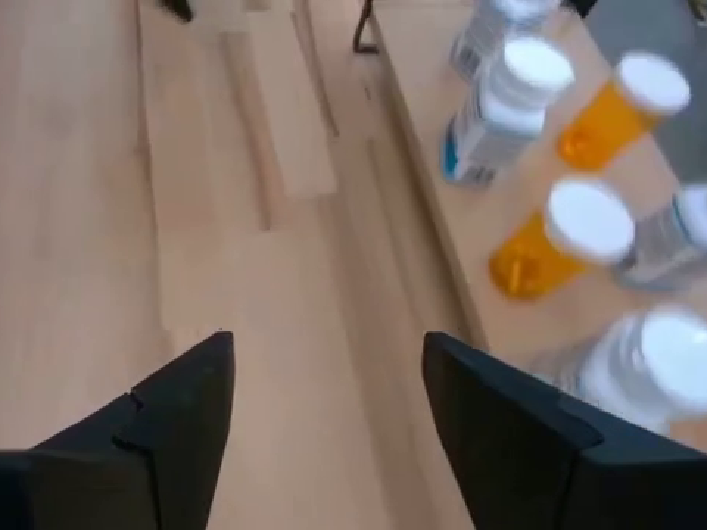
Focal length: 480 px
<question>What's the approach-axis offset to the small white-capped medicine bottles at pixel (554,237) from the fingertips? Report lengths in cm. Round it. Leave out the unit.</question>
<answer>13</answer>
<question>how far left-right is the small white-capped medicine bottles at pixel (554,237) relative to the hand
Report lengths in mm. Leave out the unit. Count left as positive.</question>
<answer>-120</answer>
